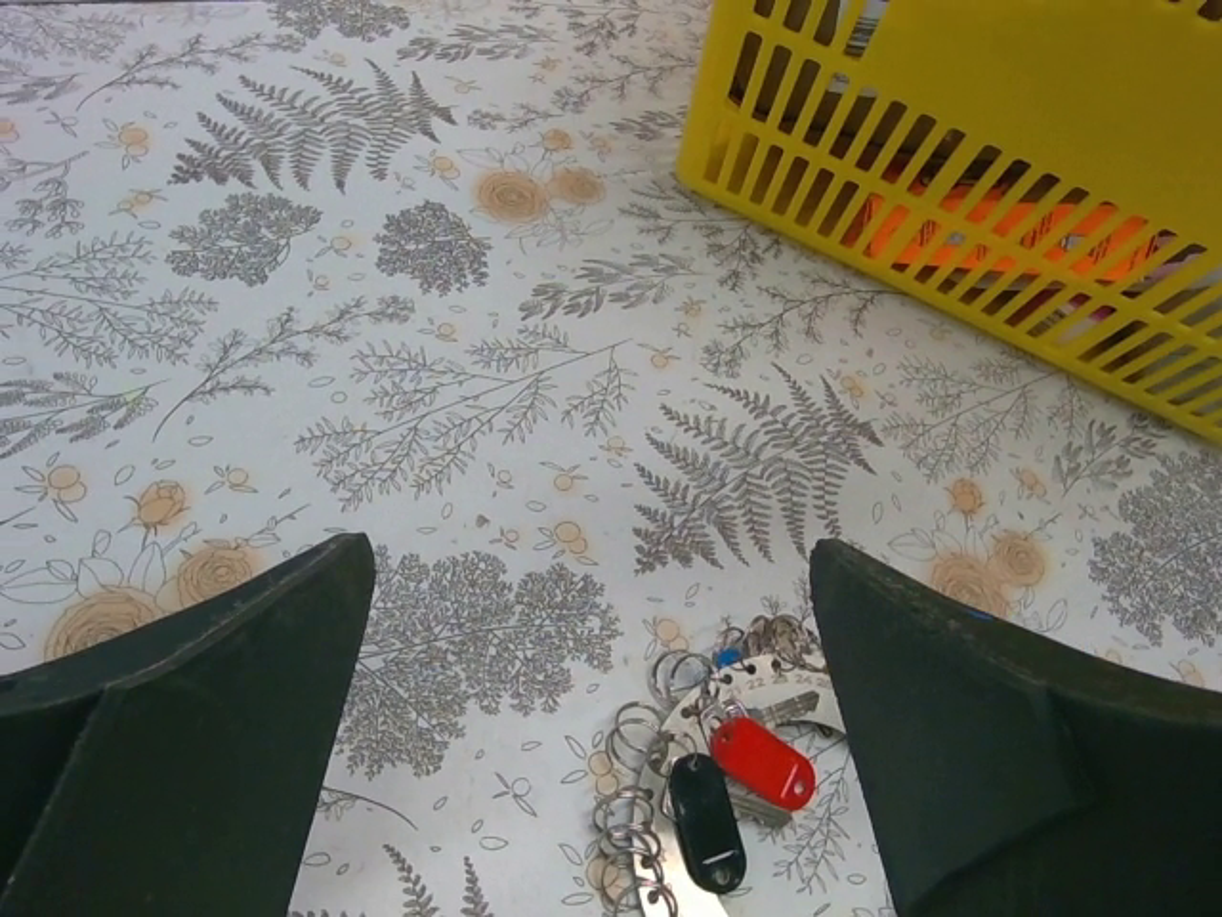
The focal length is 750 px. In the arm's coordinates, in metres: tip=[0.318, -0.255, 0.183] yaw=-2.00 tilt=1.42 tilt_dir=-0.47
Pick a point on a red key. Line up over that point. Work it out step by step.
Red key: at (749, 753)
Spot straight below the gripper: (489, 724)
Gap right in the image ≈ 0.098 m
Gap up in the image ≈ -0.008 m
Image right, in the arm's axes = (cos(yaw), sin(yaw)) = (cos(-2.00), sin(-2.00)) = (-0.416, -0.909)
Image up, in the arm's axes = (-sin(yaw), cos(yaw)) = (0.909, -0.416)
Move = gap right × image right + gap up × image up = 0.098 × (-0.416, -0.909) + (-0.008) × (0.909, -0.416) = (-0.048, -0.086) m
Goal = tip + move = (0.318, -0.255) + (-0.048, -0.086) = (0.270, -0.341) m
Distance to move = √((-0.048)² + (-0.086)²) = 0.098 m
Already lined up (within 0.02 m)? 0.098 ≥ 0.02, so no
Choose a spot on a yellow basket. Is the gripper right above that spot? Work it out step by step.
Yellow basket: at (1003, 157)
Spot straight below the gripper: (489, 724)
Gap right in the image ≈ 0.201 m
Gap up in the image ≈ 0.237 m
Image right, in the arm's axes = (cos(yaw), sin(yaw)) = (cos(-2.00), sin(-2.00)) = (-0.416, -0.909)
Image up, in the arm's axes = (-sin(yaw), cos(yaw)) = (0.909, -0.416)
Move = gap right × image right + gap up × image up = 0.201 × (-0.416, -0.909) + 0.237 × (0.909, -0.416) = (0.132, -0.281) m
Goal = tip + move = (0.318, -0.255) + (0.132, -0.281) = (0.450, -0.536) m
Distance to move = √(0.132² + (-0.281)²) = 0.310 m
Lined up (within 0.02 m)? 0.310 ≥ 0.02, so no
